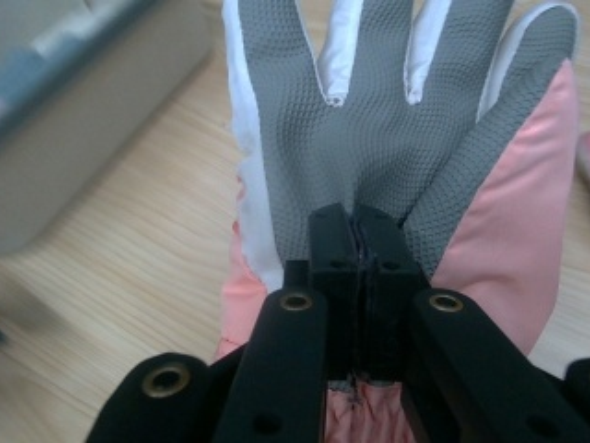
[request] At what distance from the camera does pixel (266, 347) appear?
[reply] around 6.1 centimeters
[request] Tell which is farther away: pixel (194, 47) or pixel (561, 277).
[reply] pixel (194, 47)
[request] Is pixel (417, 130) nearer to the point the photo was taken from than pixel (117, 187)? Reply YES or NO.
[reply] YES
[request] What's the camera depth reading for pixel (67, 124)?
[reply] around 25.8 centimeters
